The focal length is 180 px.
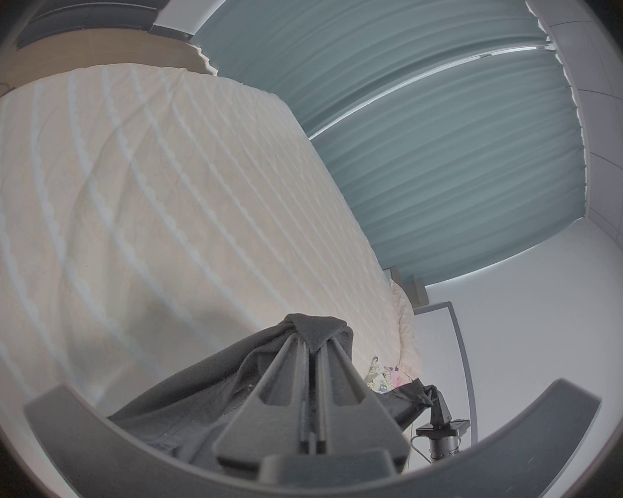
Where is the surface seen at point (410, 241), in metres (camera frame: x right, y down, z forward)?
(0.885, -0.067, 1.475)

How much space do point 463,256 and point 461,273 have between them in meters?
0.191

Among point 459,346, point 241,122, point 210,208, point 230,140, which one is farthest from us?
point 459,346

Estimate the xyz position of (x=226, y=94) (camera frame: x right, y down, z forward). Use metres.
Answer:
(-0.278, -0.499, 0.430)

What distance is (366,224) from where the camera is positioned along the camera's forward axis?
1.501m

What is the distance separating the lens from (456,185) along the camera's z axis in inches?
43.08

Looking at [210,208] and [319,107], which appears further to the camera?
[319,107]

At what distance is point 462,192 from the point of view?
110.3cm

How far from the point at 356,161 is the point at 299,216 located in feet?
3.108

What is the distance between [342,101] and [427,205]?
1.013 metres

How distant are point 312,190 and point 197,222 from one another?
1.724 feet

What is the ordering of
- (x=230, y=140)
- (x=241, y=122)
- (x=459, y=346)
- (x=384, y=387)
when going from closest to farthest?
(x=230, y=140)
(x=241, y=122)
(x=384, y=387)
(x=459, y=346)

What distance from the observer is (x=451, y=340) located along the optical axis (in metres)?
1.092

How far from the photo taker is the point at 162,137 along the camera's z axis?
9.30 inches

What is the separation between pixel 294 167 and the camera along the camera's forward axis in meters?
0.657

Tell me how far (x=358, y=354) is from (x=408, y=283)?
57.45 inches

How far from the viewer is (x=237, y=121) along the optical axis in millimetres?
445

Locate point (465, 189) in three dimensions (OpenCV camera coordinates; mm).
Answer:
(1203, -454, 1083)

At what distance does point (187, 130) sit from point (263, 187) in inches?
9.08

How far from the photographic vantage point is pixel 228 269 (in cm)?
29.4

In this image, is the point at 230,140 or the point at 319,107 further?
the point at 319,107

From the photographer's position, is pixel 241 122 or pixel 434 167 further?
pixel 434 167

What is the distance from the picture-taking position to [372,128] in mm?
1064
